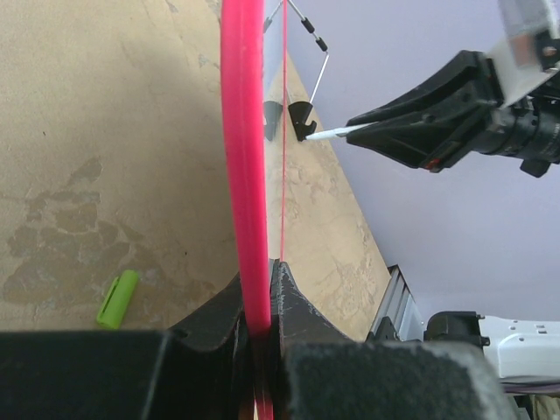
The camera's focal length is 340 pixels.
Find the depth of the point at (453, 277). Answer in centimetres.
The point at (453, 277) sits about 72.5 cm away.
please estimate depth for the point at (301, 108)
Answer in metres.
Roughly 0.585 m from the viewpoint.
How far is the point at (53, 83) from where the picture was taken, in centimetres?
The camera is 25.0 cm from the point at (53, 83).
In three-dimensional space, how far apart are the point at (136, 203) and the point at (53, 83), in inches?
They're about 4.1 in apart.
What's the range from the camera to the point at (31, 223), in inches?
It's about 8.1 in away.
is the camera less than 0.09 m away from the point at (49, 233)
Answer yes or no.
no
